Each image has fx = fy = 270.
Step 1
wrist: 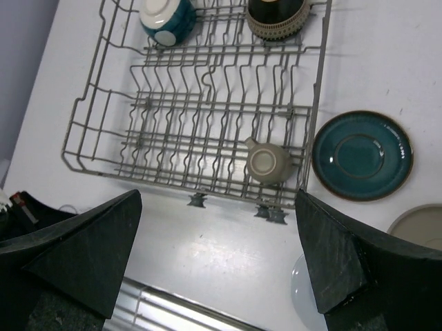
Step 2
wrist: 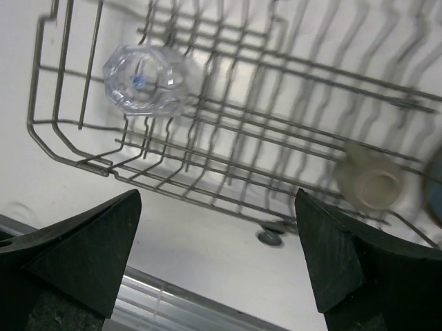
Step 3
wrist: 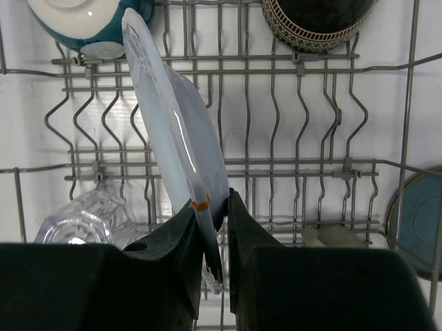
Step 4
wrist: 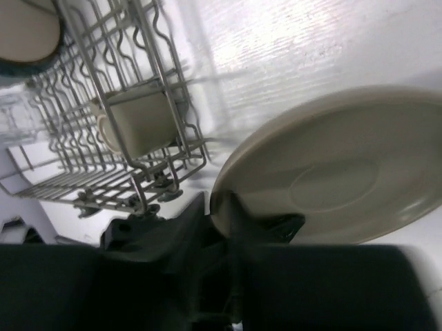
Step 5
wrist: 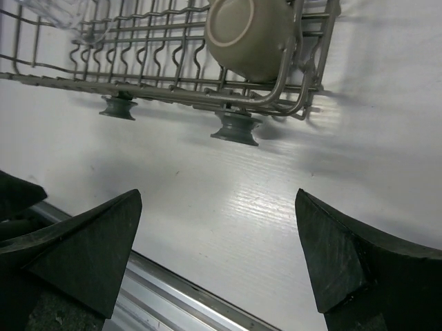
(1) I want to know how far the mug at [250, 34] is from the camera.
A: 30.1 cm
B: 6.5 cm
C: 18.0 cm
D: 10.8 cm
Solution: C
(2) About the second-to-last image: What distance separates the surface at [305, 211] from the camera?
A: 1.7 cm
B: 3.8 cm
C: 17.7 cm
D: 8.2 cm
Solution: C
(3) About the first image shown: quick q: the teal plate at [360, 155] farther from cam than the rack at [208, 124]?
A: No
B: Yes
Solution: A
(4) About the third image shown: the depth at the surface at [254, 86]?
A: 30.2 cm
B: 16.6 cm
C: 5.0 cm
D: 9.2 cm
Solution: A
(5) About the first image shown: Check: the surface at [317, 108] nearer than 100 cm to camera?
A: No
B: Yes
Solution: B
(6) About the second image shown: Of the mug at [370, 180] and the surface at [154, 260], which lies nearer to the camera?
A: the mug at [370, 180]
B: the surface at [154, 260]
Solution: A
